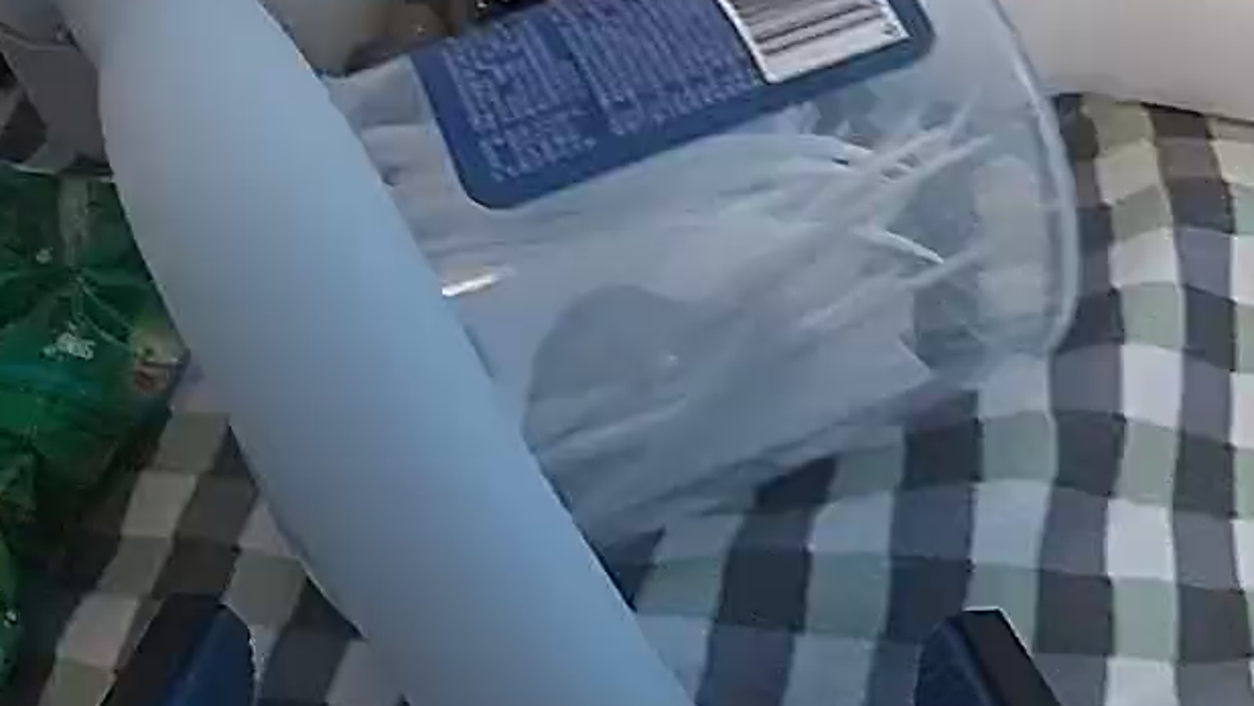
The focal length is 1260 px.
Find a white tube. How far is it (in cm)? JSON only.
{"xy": [402, 485], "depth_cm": 9.9}
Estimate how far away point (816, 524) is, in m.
0.147
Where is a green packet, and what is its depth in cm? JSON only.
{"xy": [41, 356], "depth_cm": 15.4}
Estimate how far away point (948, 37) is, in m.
0.121
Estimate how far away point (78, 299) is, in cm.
16.2
